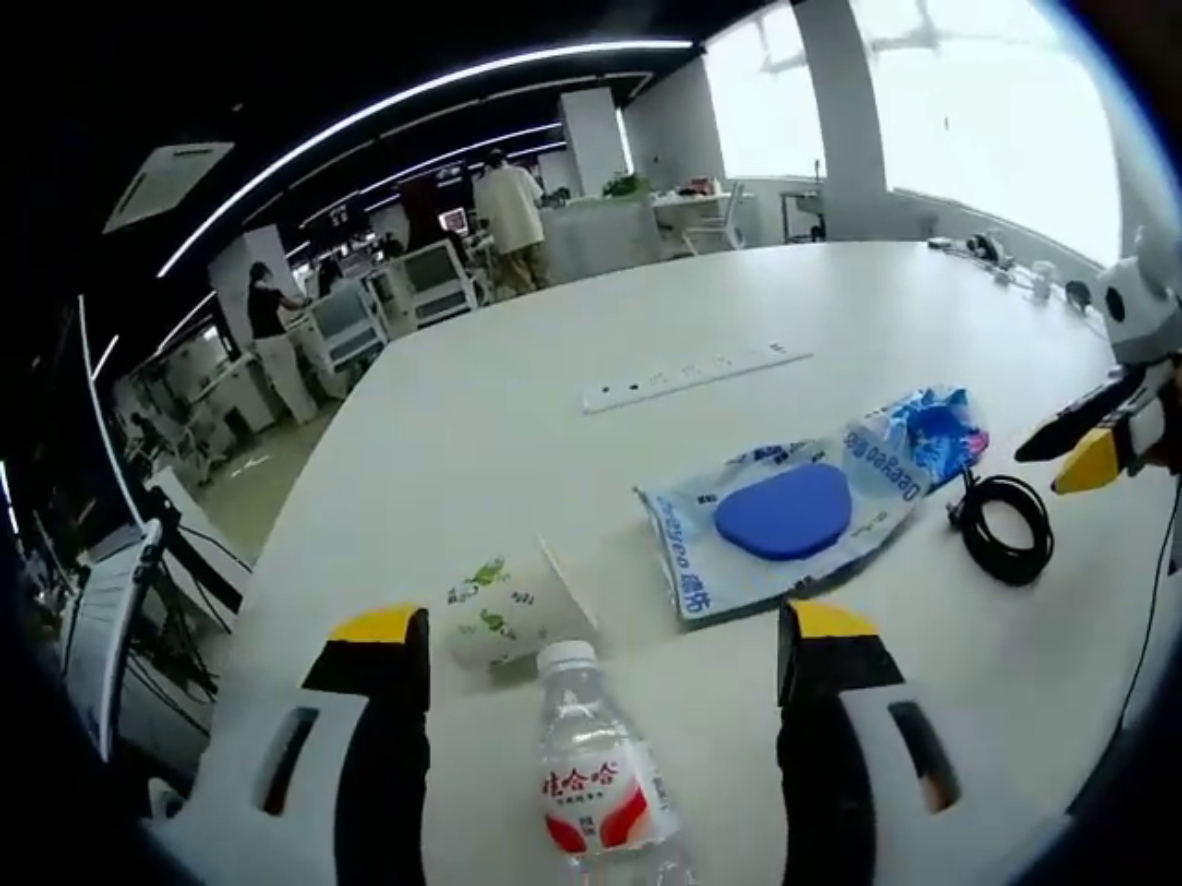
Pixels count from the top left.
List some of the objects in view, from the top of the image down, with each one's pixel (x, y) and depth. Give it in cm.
- green potted plant: [623, 185]; 301.3 cm
- white office chair: [723, 227]; 239.6 cm
- white office chair: [436, 285]; 226.4 cm
- white office chair: [349, 322]; 226.9 cm
- white power strip: [645, 386]; 44.3 cm
- blue wet wipes package: [894, 454]; 24.2 cm
- white paper cup: [514, 606]; 18.8 cm

